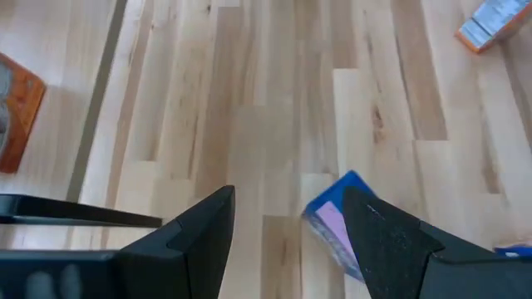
1. How should the TCP move, along its own three axes, to reach the orange box at (x=22, y=87)? [m] Count right and up and forward as positive.
(-0.179, 0.034, 0.091)
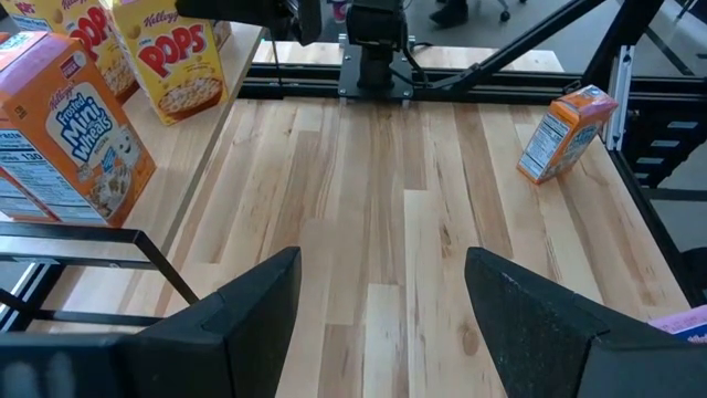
2. How should the TCP move, along its own three axes, to reach the cereal box at (x=168, y=42)? [m] Use signs: + is right and up and forward.
(-0.177, 0.081, 0.245)
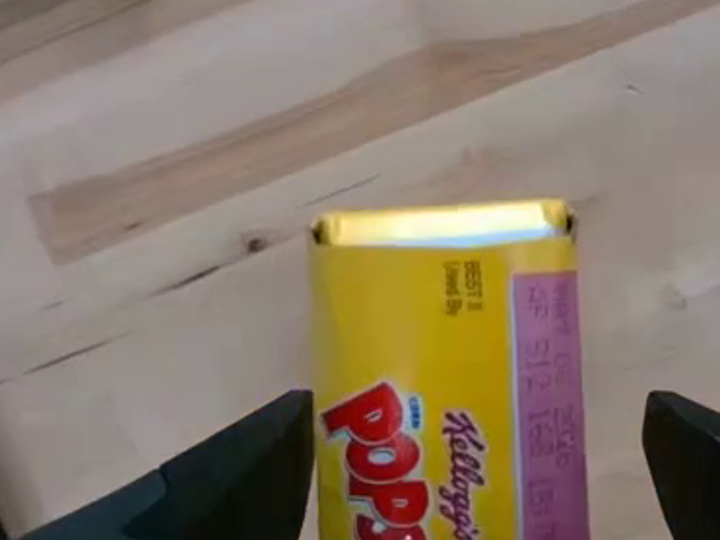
3. How should the TCP move, along its own three axes, to reach the yellow cereal box at (x=455, y=537)? [m] Use signs: + is right and up and forward.
(-0.007, -0.003, -0.026)
